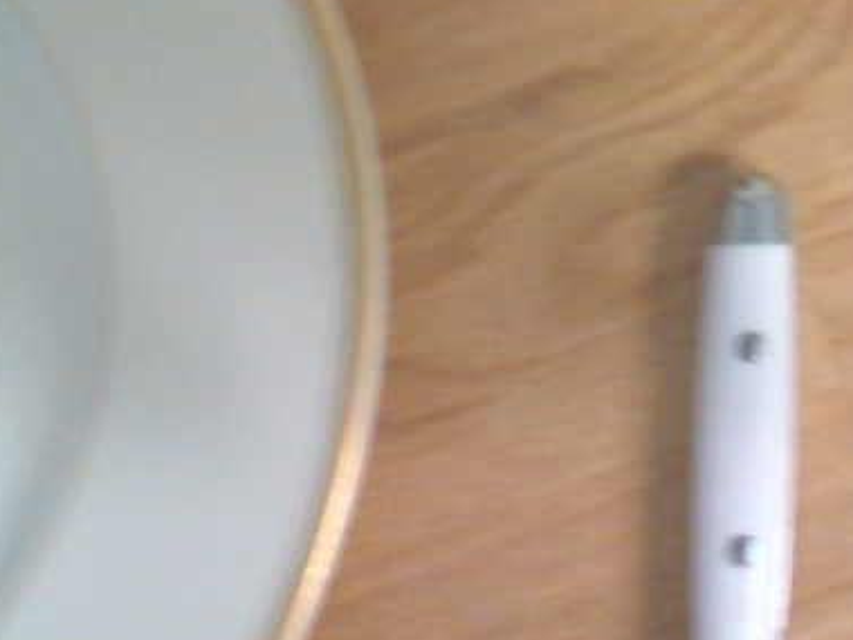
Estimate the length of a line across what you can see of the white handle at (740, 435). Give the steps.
Real span ≈ 1.6 cm
Opposite edges: (694, 434), (795, 437)
Apparent span = √((795 - 694)² + (437 - 434)²) = 101 px
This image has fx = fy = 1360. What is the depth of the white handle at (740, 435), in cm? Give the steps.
Distance = focal length · real span / apparent span = 1360 · 1.6 / 101 = 21.5 cm
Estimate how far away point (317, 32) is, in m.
0.22
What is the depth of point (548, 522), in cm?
23.4
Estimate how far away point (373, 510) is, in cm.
23.5
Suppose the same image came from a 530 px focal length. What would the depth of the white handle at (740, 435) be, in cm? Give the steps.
Distance = focal length · real span / apparent span = 530 · 1.6 / 101 = 8.4 cm
